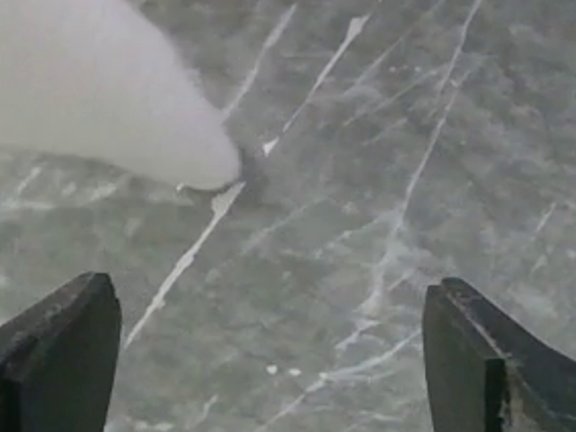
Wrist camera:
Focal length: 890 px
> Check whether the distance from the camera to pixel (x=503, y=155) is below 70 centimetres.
Yes
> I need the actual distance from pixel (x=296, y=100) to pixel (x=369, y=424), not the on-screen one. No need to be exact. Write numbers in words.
Seventeen centimetres
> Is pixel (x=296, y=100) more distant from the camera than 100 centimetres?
No
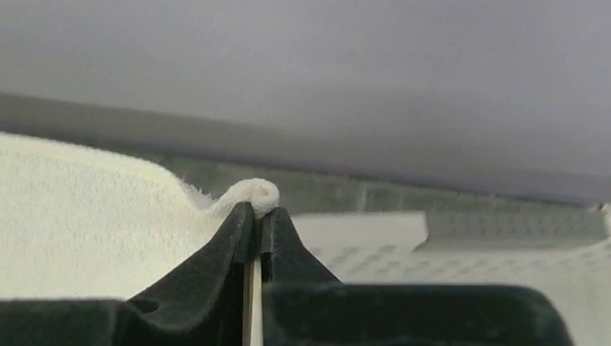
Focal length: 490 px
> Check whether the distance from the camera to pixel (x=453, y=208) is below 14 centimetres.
No
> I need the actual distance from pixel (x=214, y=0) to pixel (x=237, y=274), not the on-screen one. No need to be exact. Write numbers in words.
Nine centimetres
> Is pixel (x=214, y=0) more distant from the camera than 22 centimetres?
No
